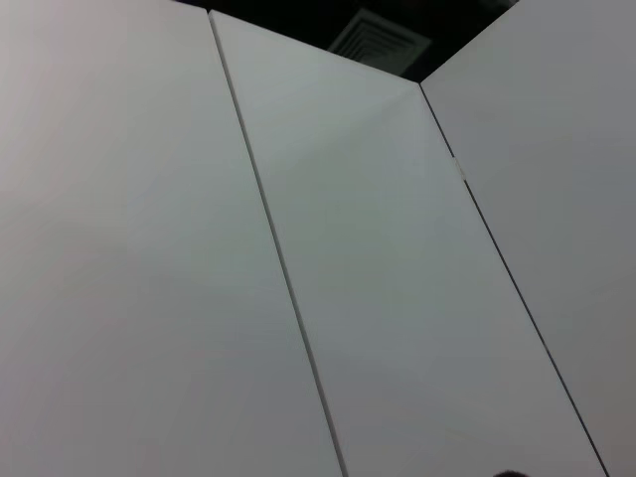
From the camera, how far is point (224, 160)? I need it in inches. Around 23.2in.
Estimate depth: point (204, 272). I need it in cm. 51.1cm from the camera.
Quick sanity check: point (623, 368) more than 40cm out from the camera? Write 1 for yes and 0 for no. 1
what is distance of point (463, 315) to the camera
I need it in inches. Around 27.8in.
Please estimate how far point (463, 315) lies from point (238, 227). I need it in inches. Close to 11.9in.
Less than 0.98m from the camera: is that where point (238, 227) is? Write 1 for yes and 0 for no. 1
